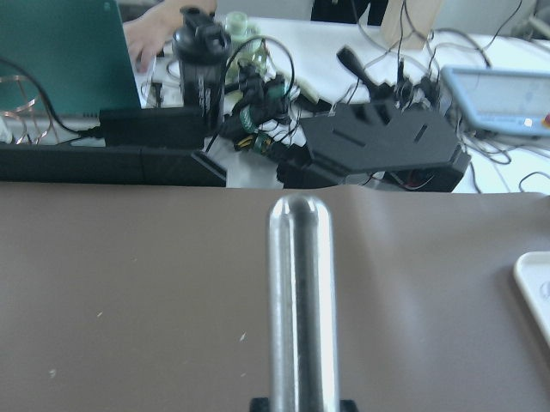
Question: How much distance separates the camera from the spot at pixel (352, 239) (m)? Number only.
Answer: 0.472

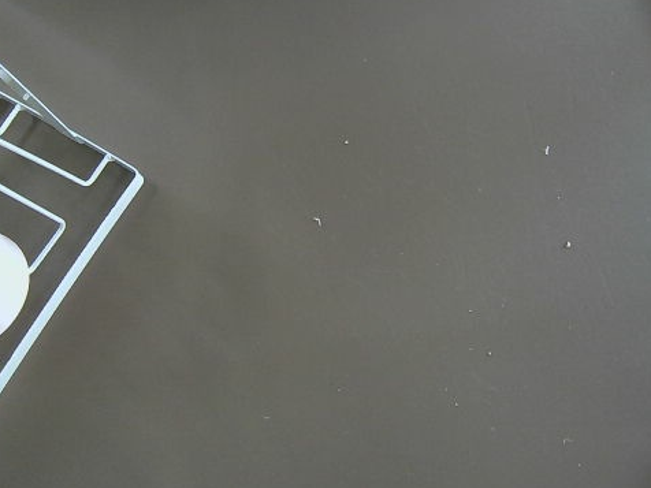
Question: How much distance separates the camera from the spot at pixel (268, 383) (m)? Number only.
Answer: 0.427

